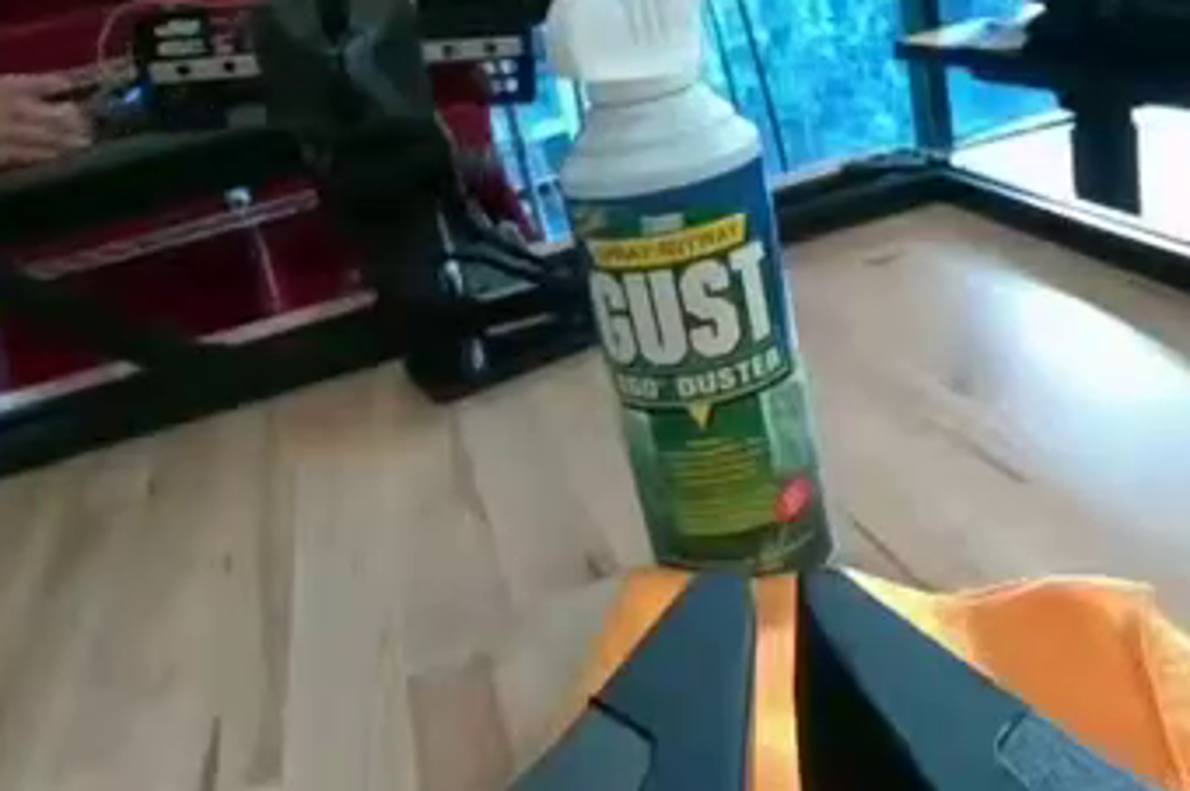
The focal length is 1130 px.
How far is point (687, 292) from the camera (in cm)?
36.3
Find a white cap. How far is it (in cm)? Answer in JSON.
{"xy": [628, 5], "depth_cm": 33.8}
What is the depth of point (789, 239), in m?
0.776
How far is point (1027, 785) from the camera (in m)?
0.065
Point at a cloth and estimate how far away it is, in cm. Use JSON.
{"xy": [1072, 638], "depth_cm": 31.0}
